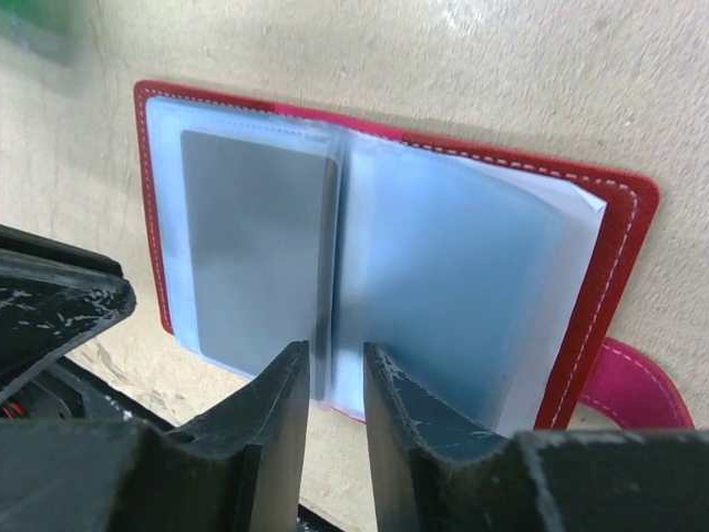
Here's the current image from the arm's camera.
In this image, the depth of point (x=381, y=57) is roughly 12.3 cm.
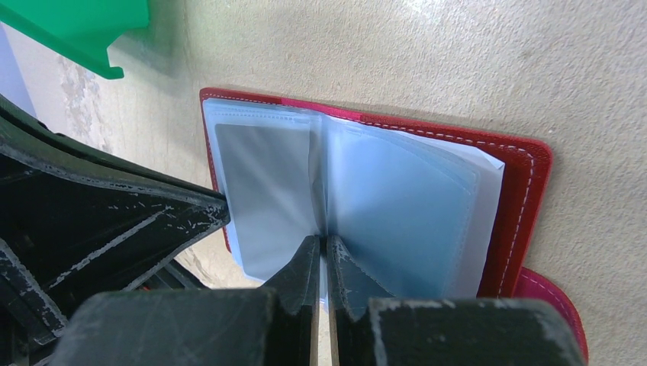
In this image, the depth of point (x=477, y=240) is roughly 10.0 cm.
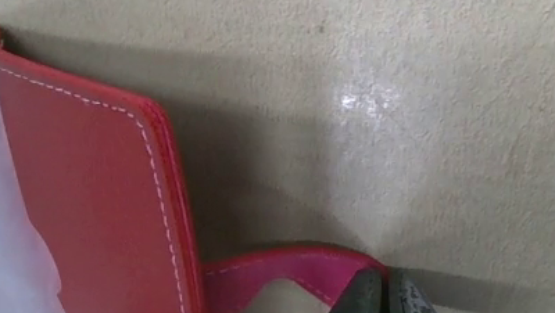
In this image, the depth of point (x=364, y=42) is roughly 12.6 cm.
